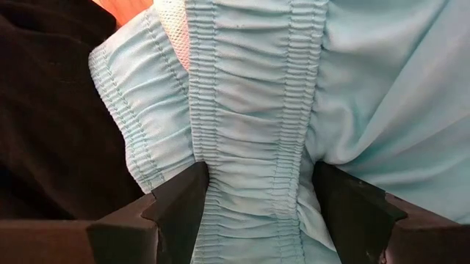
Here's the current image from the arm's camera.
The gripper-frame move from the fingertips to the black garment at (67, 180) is 3.8in to the left, 0.3in down and 0.3in forward.
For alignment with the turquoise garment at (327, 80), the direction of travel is right.
